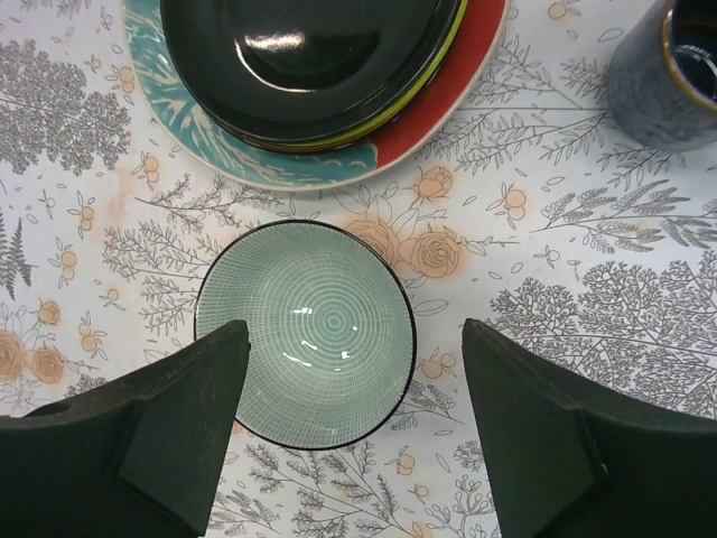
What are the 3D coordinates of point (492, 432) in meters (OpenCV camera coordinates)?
(0.036, 0.043, 0.118)

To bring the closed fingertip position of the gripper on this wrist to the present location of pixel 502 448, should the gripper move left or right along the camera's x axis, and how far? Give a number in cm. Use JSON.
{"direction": "right", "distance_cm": 3.7}

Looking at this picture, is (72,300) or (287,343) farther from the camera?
(72,300)

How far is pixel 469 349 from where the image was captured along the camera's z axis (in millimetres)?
144

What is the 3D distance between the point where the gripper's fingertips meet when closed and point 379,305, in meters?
0.095

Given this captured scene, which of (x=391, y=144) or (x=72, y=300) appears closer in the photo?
(x=391, y=144)

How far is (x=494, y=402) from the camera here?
0.116 metres

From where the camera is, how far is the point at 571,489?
0.241 feet

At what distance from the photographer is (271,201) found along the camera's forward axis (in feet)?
0.878

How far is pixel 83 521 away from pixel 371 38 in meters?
0.200

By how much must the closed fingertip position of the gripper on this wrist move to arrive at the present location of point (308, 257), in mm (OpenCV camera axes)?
(-26, -28, 93)

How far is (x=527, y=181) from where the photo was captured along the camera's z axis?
0.234 metres

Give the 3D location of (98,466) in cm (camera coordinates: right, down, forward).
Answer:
(-3.9, 2.9, 6.6)

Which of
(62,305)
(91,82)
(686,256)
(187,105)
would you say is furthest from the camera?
(62,305)

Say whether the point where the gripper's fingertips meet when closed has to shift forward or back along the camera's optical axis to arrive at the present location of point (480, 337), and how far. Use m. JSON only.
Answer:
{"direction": "back", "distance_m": 0.019}

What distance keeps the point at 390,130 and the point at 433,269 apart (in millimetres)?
79

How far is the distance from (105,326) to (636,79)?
334 mm

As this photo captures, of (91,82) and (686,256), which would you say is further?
(91,82)

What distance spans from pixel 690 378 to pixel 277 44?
26.7 cm

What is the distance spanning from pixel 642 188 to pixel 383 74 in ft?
0.473

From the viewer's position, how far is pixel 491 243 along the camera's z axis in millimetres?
241

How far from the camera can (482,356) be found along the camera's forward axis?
0.128 metres

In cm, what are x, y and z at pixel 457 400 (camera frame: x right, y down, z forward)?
(5.7, 7.3, 25.4)

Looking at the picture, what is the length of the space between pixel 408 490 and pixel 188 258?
200mm

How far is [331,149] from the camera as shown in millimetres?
223

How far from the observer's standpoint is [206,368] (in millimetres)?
110

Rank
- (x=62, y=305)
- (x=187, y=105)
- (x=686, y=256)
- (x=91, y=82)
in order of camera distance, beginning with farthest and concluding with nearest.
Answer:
(x=62, y=305) > (x=91, y=82) > (x=187, y=105) > (x=686, y=256)
